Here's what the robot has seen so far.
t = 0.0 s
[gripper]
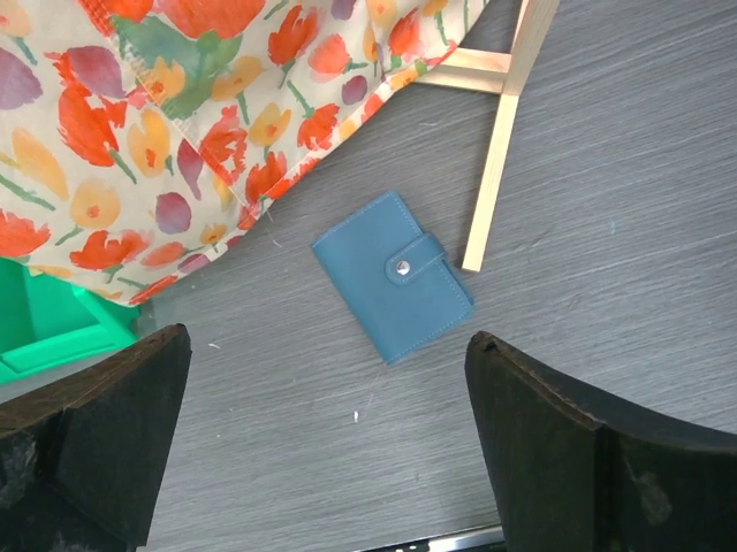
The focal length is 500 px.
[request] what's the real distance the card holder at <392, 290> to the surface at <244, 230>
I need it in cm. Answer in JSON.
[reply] {"estimate_cm": 10.7}
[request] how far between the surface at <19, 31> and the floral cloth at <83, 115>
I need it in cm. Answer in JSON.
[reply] {"estimate_cm": 3.8}
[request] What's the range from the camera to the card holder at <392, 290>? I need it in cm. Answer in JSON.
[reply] {"estimate_cm": 34.5}
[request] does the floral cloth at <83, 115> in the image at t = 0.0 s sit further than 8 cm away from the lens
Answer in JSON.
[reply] {"estimate": true}
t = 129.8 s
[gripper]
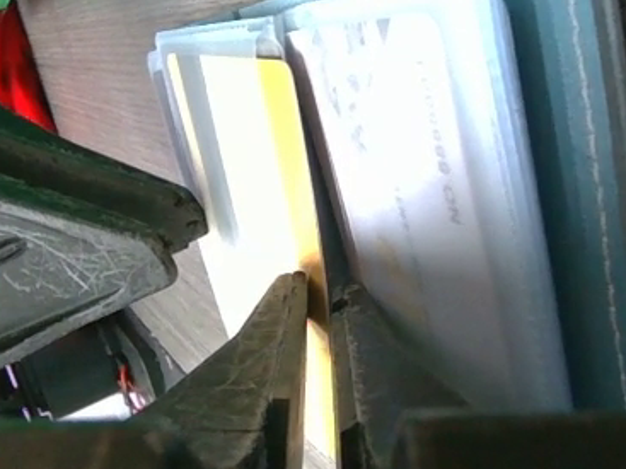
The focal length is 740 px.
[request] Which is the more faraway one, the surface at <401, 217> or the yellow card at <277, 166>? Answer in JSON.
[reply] {"estimate": "yellow card at <277, 166>"}
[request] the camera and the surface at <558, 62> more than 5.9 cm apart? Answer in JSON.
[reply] {"estimate": true}
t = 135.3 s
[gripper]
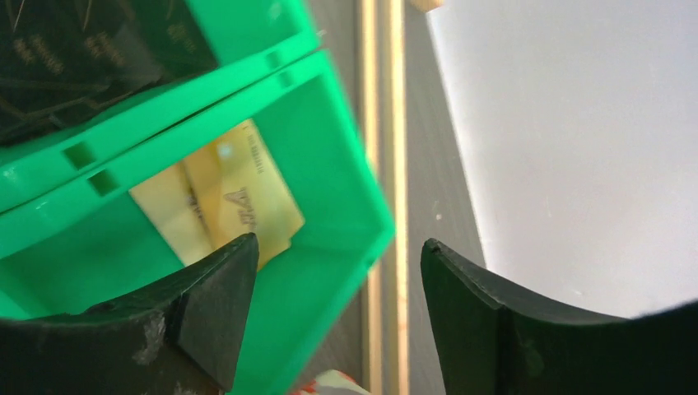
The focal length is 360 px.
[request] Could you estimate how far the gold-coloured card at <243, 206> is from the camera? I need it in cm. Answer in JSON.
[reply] {"estimate_cm": 22.4}
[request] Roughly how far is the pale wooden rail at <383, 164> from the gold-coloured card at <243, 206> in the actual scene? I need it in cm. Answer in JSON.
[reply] {"estimate_cm": 13.5}
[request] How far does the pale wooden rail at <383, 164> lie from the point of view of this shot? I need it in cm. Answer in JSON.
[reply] {"estimate_cm": 31.1}
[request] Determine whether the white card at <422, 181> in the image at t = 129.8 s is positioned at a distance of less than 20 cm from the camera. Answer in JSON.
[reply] {"estimate": true}
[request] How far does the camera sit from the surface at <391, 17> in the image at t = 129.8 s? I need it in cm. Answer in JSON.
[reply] {"estimate_cm": 9.7}
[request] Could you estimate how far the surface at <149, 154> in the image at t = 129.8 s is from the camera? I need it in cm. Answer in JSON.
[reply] {"estimate_cm": 29.0}
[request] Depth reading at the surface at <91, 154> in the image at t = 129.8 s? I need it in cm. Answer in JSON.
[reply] {"estimate_cm": 18.9}
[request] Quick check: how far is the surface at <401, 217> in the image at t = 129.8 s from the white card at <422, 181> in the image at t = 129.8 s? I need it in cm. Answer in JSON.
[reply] {"estimate_cm": 1.0}
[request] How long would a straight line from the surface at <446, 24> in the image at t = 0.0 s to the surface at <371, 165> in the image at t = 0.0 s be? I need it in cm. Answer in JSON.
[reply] {"estimate_cm": 11.0}
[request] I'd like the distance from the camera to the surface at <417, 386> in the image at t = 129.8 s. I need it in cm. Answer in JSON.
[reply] {"estimate_cm": 9.0}
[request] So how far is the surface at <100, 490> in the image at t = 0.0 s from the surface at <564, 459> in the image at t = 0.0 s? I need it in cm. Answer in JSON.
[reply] {"estimate_cm": 8.6}
